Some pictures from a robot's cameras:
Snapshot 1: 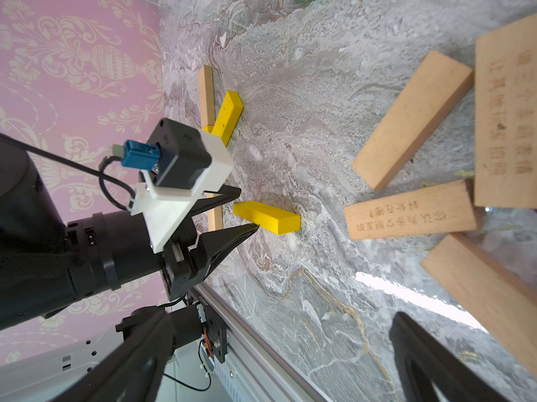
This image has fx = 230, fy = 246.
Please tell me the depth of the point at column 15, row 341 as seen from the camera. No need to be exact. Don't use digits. Fifty-six centimetres
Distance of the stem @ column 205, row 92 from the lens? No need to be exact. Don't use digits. Thirty-six centimetres
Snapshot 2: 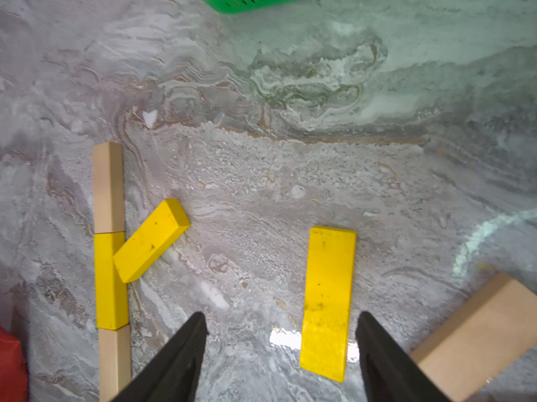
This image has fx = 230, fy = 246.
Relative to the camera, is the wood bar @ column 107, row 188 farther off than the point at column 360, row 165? Yep
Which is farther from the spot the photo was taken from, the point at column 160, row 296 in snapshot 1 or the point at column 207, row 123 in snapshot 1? The point at column 160, row 296 in snapshot 1
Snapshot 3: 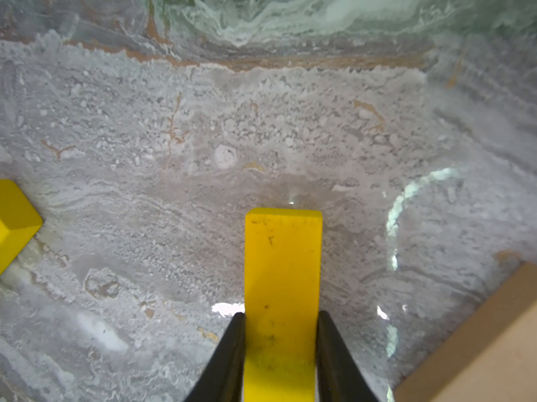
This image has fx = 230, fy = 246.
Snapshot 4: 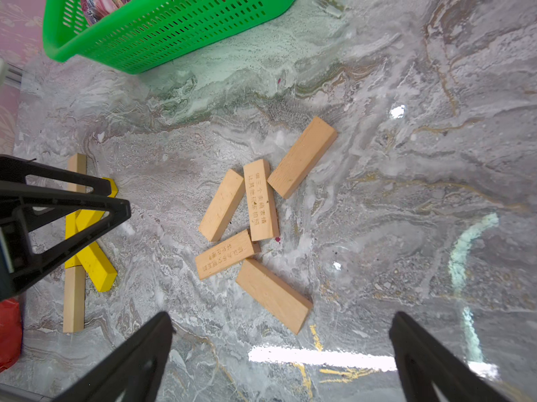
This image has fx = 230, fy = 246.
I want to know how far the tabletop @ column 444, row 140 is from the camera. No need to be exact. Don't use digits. Seventeen centimetres
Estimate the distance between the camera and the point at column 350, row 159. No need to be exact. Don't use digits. Twenty centimetres
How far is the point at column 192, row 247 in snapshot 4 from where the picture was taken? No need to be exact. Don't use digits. Twenty-eight centimetres
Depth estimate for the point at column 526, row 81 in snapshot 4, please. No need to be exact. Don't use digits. Fifteen centimetres
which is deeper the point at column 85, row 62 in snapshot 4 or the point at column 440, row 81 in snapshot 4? The point at column 85, row 62 in snapshot 4
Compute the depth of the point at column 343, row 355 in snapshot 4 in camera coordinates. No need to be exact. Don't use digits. Nineteen centimetres
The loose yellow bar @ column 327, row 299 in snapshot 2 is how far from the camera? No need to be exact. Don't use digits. Fifteen centimetres
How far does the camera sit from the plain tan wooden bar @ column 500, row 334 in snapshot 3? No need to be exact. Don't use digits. Eight centimetres
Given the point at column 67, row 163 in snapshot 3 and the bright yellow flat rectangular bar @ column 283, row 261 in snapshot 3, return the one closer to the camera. The bright yellow flat rectangular bar @ column 283, row 261 in snapshot 3
